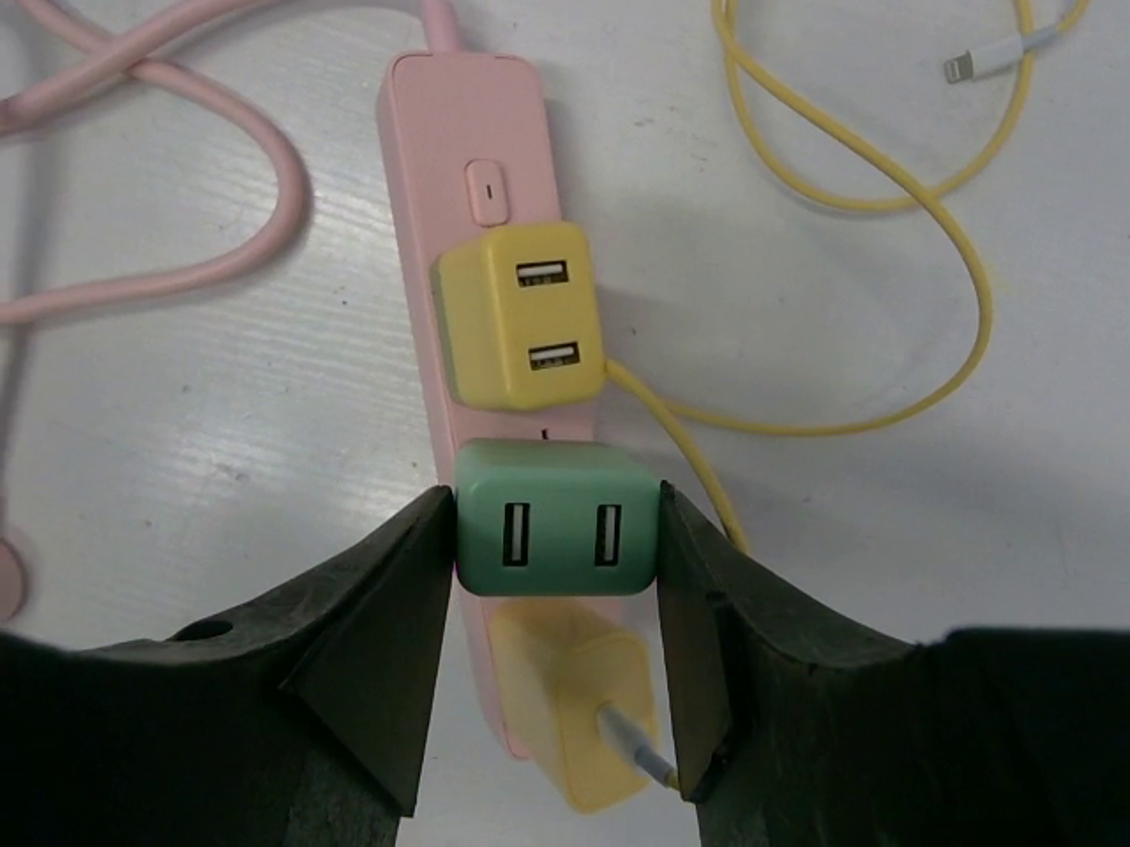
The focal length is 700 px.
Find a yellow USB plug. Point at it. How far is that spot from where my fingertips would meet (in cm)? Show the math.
Where the fingertips would meet: at (554, 506), depth ≈ 14.9 cm
Yellow USB plug: at (516, 290), depth ≈ 14.8 cm
Forward = object depth − fingertip depth = 14.8 − 14.9 = -0.1 cm
Right of the fingertips ≈ -0.8 cm
Down from the fingertips ≈ -4.6 cm
Total distance = √(forward² + right² + down²) = √((-0.1)² + (-0.8)² + (-4.6)²) = 4.7 cm
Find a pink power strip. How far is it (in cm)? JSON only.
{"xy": [461, 115], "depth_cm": 18.7}
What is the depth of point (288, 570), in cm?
23.4
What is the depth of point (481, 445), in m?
0.155
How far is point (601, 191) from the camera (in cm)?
21.9
